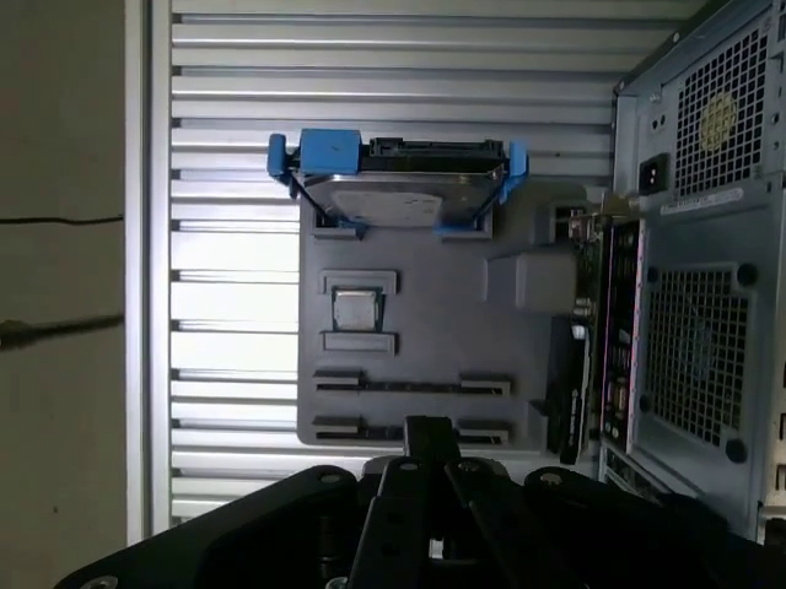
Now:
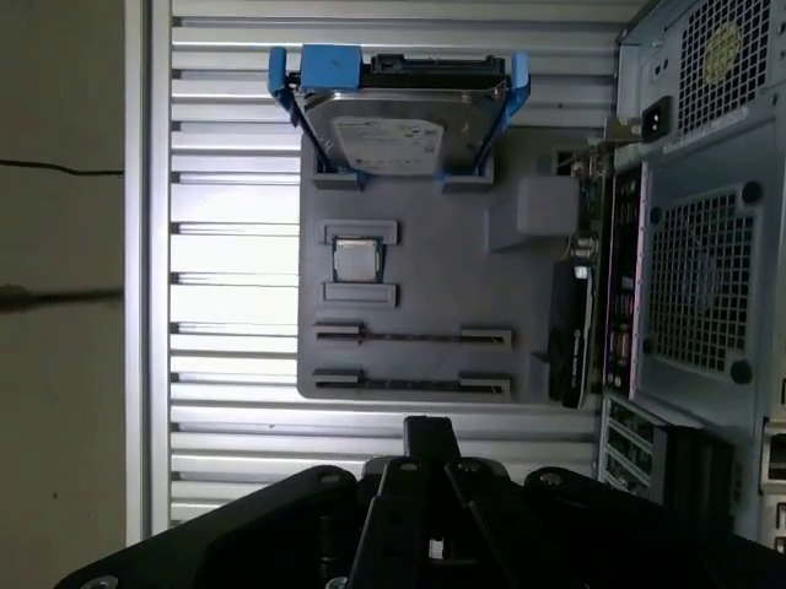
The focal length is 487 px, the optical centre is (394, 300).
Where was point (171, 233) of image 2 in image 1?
[171, 282]
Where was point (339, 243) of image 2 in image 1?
[338, 294]
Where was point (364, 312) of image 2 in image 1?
[363, 360]
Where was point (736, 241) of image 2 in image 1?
[731, 319]
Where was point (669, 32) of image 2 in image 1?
[666, 89]
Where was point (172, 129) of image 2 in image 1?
[172, 179]
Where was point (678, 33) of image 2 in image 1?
[675, 92]
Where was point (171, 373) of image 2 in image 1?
[172, 419]
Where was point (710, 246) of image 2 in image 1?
[706, 318]
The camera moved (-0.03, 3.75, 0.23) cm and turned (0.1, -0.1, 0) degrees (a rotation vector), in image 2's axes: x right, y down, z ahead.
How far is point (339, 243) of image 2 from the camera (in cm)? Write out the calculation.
Same point in image 1: (338, 294)
Lens distortion: small
With the camera's turn undone = (338, 294) rotated by (-0.1, 0.1, 0) degrees = (339, 295)
Shift in y = 295 - 243 = 52 px
Pixels from centre = 295 - 300 = -5 px
Depth = (focal length * move down - pixels from centre * move ahead) / shift = (487 * 3.75 - (-5) * 0.23) / 52 = (1826.25 - (-1.15)) / 52 = 1827.4 / 52 = 35.1 cm
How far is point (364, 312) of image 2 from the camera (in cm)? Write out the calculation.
Same point in image 1: (363, 360)
Lens distortion: small
With the camera's turn undone = (363, 360) rotated by (-0.1, 0.1, 0) degrees = (364, 361)
Shift in y = 361 - 312 = 49 px
Pixels from centre = 361 - 300 = 61 px
Depth = (focal length * move down - pixels from centre * move ahead) / shift = (487 * 3.75 - 61 * 0.23) / 49 = (1826.25 - 14.03) / 49 = 1812.22 / 49 = 37.0 cm
